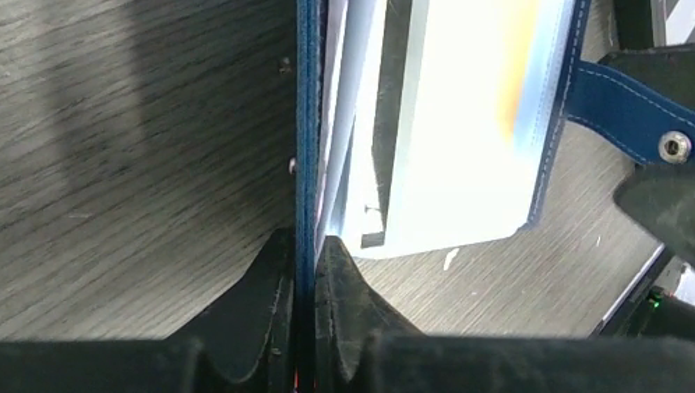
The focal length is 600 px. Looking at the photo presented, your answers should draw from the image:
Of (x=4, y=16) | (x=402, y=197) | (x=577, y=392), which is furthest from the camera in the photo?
(x=402, y=197)

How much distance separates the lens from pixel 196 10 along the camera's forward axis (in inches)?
4.98

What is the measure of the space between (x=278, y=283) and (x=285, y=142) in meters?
0.06

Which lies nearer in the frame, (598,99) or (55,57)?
(55,57)

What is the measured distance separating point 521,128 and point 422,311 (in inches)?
3.80

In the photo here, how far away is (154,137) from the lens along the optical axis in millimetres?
130

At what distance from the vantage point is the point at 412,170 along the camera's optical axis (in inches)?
6.75

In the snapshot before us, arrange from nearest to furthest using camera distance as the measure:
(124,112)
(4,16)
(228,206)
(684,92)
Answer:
(4,16)
(124,112)
(228,206)
(684,92)

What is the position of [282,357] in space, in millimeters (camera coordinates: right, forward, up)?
(-8, 71, -19)

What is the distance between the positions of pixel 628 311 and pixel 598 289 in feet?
0.26

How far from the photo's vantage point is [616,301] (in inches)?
18.97

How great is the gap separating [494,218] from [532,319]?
17.7 centimetres

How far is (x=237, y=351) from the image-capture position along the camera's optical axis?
7.5cm

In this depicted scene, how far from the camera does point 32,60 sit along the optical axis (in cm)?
10.6

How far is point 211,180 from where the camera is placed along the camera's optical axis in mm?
146

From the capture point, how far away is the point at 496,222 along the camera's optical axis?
198mm

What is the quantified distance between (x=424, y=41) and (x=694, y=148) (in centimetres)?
8.4

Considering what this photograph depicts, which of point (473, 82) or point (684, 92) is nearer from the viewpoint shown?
point (473, 82)

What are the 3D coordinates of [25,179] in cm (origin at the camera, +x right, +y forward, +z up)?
(-6.2, 11.2, 0.3)

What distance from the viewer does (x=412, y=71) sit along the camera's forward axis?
15.7cm

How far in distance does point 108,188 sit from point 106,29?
0.110 feet

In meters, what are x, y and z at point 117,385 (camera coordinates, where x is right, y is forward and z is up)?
(-0.012, 0.032, -0.010)

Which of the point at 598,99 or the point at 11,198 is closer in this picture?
the point at 11,198
